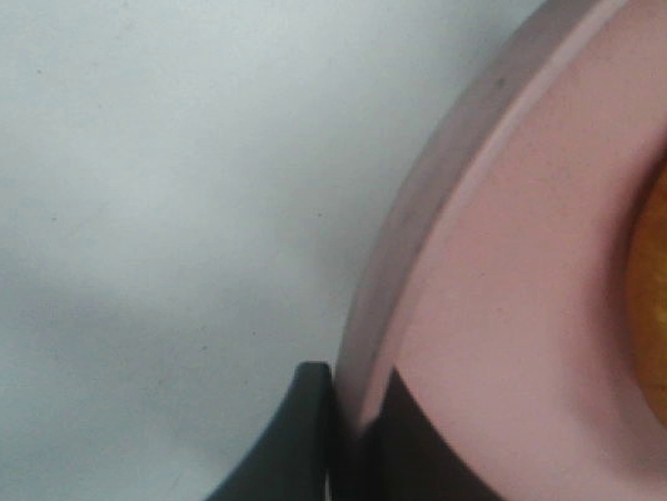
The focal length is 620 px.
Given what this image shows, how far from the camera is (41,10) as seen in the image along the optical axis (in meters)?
0.171

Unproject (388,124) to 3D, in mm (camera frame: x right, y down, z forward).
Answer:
(20, -46, 226)

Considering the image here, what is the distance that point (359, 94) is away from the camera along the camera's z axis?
0.217 metres

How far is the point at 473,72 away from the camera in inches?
9.22

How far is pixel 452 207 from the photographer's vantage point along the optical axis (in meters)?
0.080

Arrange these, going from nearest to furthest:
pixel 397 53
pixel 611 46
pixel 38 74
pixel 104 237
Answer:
pixel 611 46
pixel 38 74
pixel 104 237
pixel 397 53

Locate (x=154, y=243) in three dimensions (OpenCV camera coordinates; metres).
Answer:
(-0.058, -0.002, 0.203)

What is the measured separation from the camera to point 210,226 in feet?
0.688

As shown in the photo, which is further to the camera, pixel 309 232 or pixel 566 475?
pixel 309 232

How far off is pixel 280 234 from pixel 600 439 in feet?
0.404

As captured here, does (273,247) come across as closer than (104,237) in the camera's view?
No

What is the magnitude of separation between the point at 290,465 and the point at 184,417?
159 mm

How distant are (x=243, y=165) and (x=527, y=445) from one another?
12.5 centimetres

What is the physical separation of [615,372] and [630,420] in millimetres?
13

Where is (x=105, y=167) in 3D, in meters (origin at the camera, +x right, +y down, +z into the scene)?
(-0.069, -0.025, 0.190)

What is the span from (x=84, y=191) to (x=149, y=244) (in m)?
0.026

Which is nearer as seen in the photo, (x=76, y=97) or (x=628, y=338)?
(x=628, y=338)

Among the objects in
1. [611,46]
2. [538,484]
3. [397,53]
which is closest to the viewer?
[611,46]

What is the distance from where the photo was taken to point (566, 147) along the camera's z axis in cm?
11.2

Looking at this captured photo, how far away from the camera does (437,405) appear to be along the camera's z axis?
11.7 centimetres

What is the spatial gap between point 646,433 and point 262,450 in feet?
0.330

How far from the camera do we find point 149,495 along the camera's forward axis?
0.764 feet

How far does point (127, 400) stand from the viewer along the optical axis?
0.217m
